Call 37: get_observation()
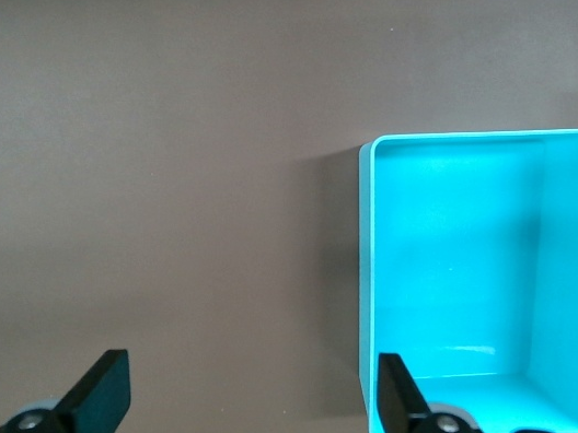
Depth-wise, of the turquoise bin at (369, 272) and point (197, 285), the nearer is the turquoise bin at (369, 272).
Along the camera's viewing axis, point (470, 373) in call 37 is 54 centimeters out.
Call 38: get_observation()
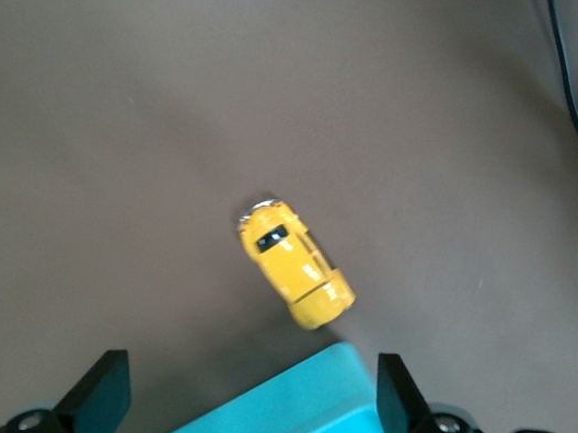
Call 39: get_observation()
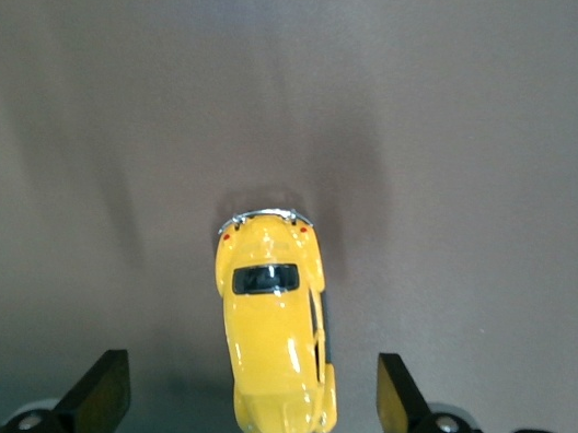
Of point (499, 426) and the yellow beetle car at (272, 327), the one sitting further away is point (499, 426).
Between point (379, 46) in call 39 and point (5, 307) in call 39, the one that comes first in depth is point (379, 46) in call 39.
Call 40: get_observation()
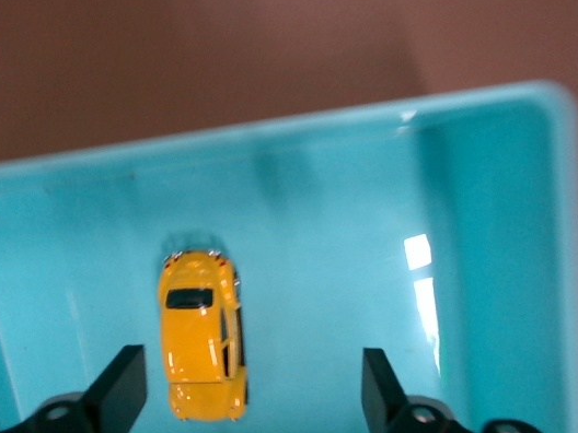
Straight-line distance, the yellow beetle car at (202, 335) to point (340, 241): 10 centimeters.
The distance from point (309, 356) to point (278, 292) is 5 centimeters.
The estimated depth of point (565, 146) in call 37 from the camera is 47 centimeters.
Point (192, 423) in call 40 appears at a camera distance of 28 centimeters.
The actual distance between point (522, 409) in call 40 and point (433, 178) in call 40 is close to 13 centimeters.
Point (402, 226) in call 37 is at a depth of 50 centimeters.
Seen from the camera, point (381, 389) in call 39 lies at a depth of 14 centimeters.
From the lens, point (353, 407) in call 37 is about 55 centimeters away.
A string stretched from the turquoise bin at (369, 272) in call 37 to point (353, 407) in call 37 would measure 22 centimeters.
